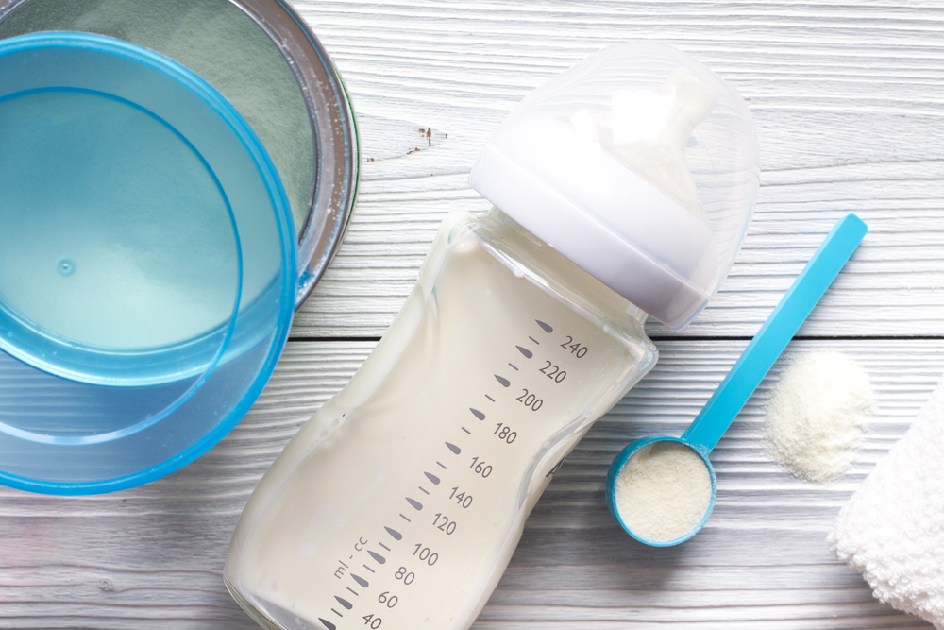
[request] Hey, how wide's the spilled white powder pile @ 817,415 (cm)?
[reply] roughly 2.9cm
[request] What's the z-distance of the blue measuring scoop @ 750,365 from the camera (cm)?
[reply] Around 23.5cm.
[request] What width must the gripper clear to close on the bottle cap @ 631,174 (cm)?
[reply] Best guess: 6.3cm.
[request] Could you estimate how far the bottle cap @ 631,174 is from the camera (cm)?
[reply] The camera is 18.1cm from the bottle cap @ 631,174.
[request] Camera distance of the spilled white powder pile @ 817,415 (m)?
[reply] Roughly 0.238m.
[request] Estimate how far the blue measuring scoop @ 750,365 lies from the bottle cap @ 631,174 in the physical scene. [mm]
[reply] ~86mm
